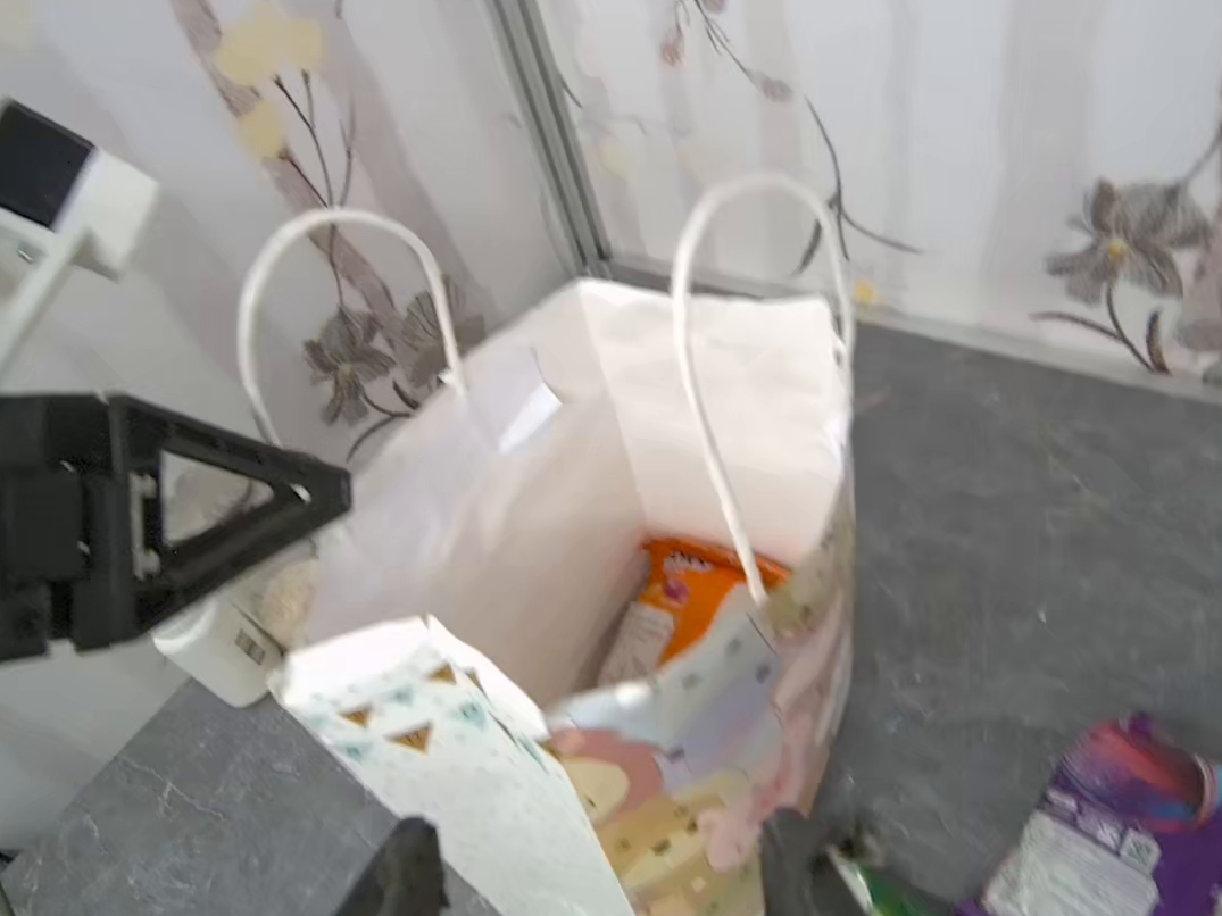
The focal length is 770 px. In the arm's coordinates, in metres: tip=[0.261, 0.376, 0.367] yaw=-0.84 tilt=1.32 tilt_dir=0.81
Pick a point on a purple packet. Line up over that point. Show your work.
Purple packet: at (1181, 893)
Going straight down, the gripper lands: below the picture
Offset right in the picture ≈ 0.159 m
Offset up in the picture ≈ 0.077 m
Picture right, in the arm's axes = (cos(yaw), sin(yaw)) = (cos(-0.84), sin(-0.84)) = (0.667, -0.745)
Picture up, in the arm's axes = (-sin(yaw), cos(yaw)) = (0.745, 0.667)
Move = offset right × picture right + offset up × picture up = 0.159 × (0.667, -0.745) + 0.077 × (0.745, 0.667) = (0.163, -0.067) m
Goal = tip + move = (0.261, 0.376) + (0.163, -0.067) = (0.424, 0.309) m
Length of the move = √(0.163² + (-0.067)²) = 0.176 m
Lined up to begin with (within 0.02 m)? 0.176 ≥ 0.02, so no
